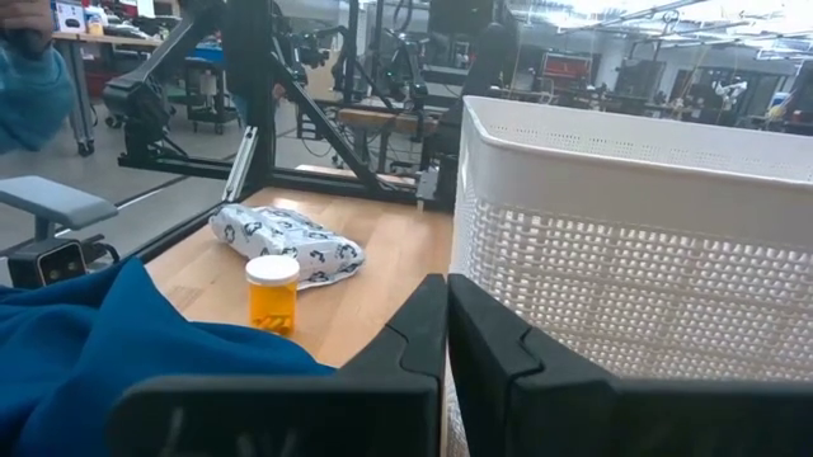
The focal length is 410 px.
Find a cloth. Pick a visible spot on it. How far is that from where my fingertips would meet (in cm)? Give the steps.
Where the fingertips would meet: pixel (444, 299), depth ~ 10.9 cm
Cloth: pixel (267, 230), depth ~ 45.7 cm
Forward = object depth - fingertip depth = 45.7 - 10.9 = 34.8 cm
Right of the fingertips ~ -16.3 cm
Down from the fingertips ~ -1.8 cm
Total distance = sqrt(forward**2 + right**2 + down**2) = sqrt(34.8**2 + (-16.3)**2 + (-1.8)**2) = 38.5 cm
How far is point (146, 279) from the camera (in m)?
0.214
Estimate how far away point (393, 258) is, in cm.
54.3
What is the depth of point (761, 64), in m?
3.081
